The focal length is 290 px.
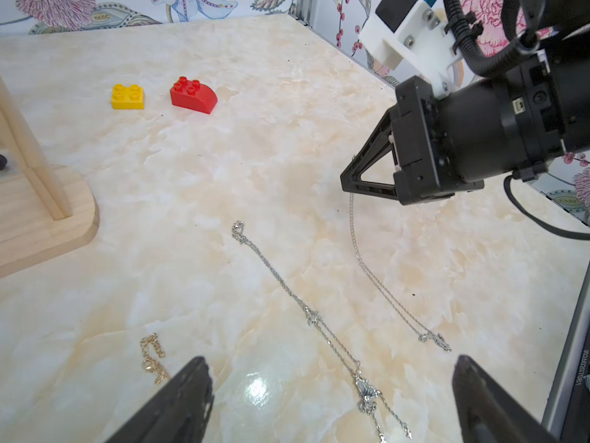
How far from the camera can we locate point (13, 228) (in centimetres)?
25.3

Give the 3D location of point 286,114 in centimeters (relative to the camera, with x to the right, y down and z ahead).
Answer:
(-1.0, -14.6, 41.7)

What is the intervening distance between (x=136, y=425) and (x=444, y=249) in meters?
0.316

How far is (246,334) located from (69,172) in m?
0.213

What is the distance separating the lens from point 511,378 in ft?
0.775

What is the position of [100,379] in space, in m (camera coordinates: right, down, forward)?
(-0.125, 0.096, 0.211)

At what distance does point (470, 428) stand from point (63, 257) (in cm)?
29.4

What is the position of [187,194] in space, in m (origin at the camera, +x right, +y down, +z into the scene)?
(-0.107, -0.026, 0.310)

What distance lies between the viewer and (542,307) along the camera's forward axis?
28.1cm

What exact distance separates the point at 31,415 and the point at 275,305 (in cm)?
15.5

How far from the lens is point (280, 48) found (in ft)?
1.770

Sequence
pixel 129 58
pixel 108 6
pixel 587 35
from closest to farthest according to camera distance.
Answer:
1. pixel 587 35
2. pixel 129 58
3. pixel 108 6

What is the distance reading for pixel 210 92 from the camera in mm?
393

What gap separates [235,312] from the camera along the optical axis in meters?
0.246

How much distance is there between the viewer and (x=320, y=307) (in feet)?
0.841

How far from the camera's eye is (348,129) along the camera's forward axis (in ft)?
1.372

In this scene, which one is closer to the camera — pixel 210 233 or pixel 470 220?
pixel 210 233

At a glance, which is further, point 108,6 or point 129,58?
point 108,6

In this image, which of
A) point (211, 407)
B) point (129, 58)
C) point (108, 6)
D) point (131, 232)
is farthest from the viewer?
point (108, 6)

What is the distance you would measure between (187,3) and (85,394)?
601mm

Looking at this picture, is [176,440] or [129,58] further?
[129,58]

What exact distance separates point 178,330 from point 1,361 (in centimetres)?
10.1

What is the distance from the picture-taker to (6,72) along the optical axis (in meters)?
0.378
